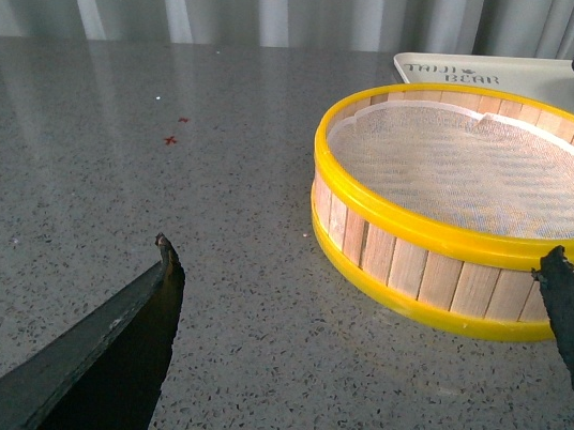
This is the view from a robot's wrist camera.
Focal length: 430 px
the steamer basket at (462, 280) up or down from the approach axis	down
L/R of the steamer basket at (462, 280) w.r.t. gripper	right
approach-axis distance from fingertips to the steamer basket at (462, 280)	8.3 cm
